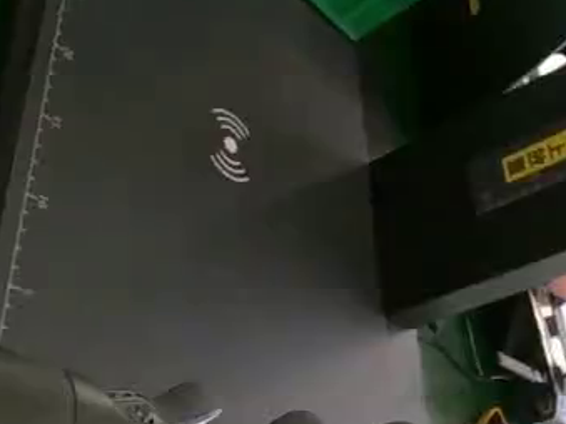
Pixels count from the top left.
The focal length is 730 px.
### Find the depth of pixel 65,90. Measure in cm.
About 40.4 cm.

### What's the z-distance of pixel 291,281 from the camera (cm)?
About 50.1 cm.

### From where the camera is, is pixel 313,106 the more distant one compared to pixel 152,99?
Yes.

### Need depth of pixel 157,216 from the camera. Measure in cm.
About 42.2 cm.

